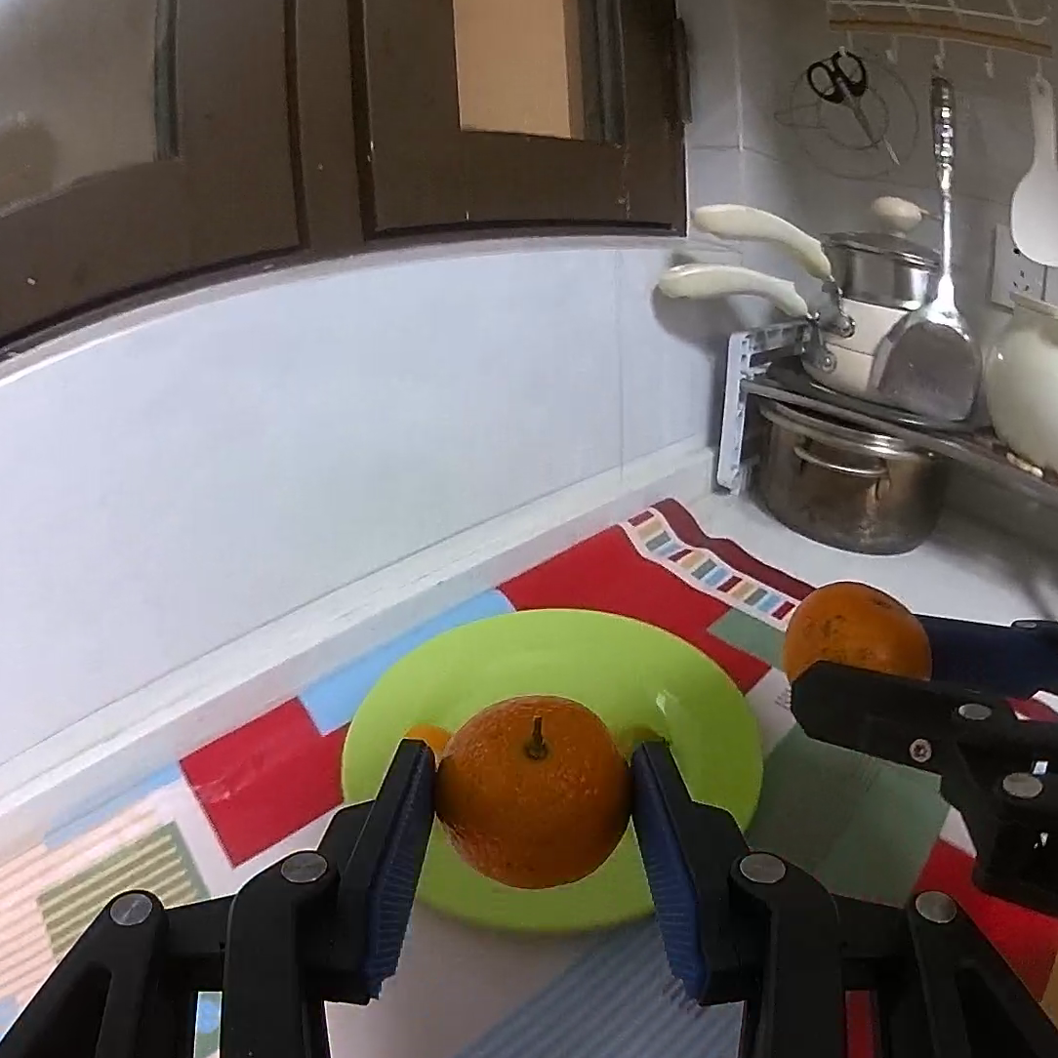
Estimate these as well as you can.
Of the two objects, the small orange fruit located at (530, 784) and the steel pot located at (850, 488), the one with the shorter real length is the small orange fruit.
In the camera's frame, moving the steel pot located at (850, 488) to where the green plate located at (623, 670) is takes 0.207 m left, 0.133 m down and 0.086 m back.
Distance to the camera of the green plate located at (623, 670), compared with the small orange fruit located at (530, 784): farther.
